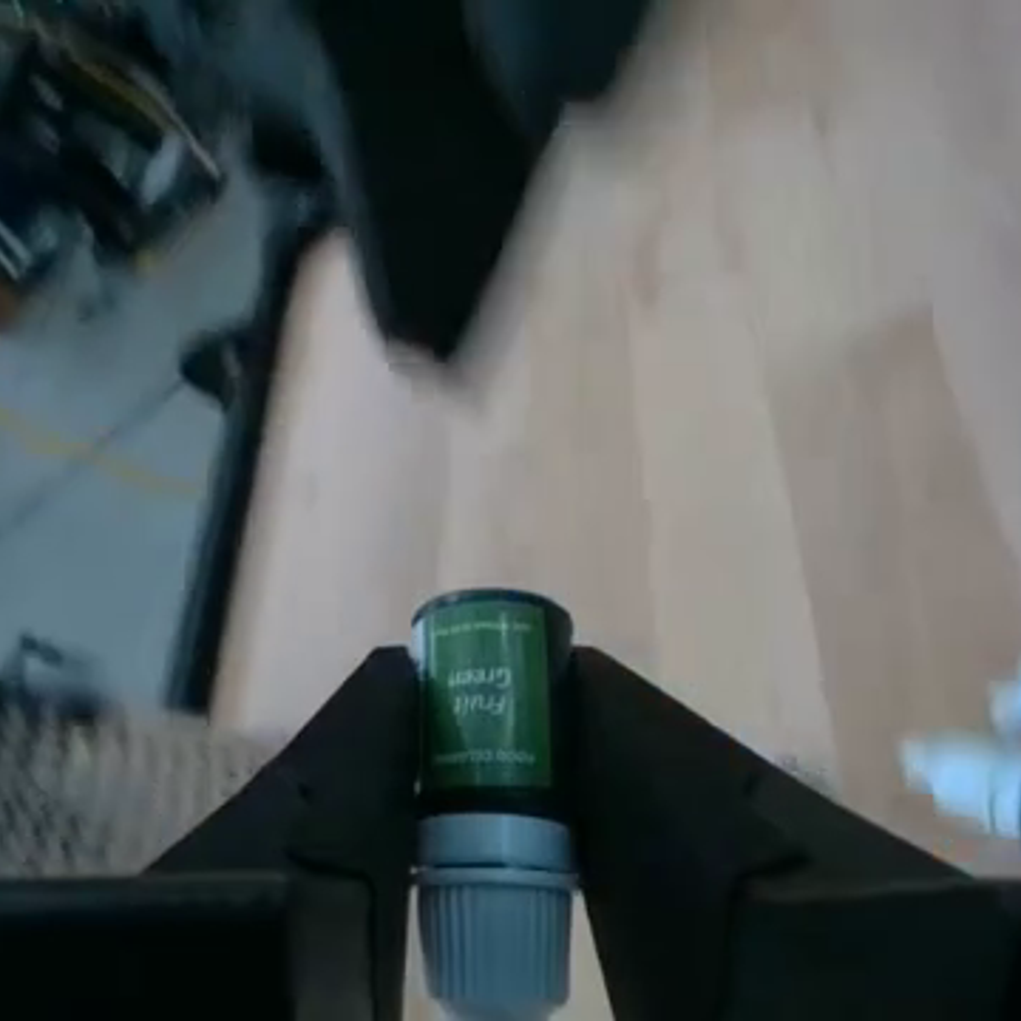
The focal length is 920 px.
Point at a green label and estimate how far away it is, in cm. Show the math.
Position in the image: (480, 639)
Edges: (481, 602), (487, 786)
Size in pixels = √((487 − 481)² + (786 − 602)²) = 184 px
Physical size ≈ 1.9 cm
Depth = focal length × physical size ÷ size in pixels = 920 × 1.9 ÷ 184 = 9.5 cm
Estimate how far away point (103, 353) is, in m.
4.233
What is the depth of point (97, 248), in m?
4.532
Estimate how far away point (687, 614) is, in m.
0.269
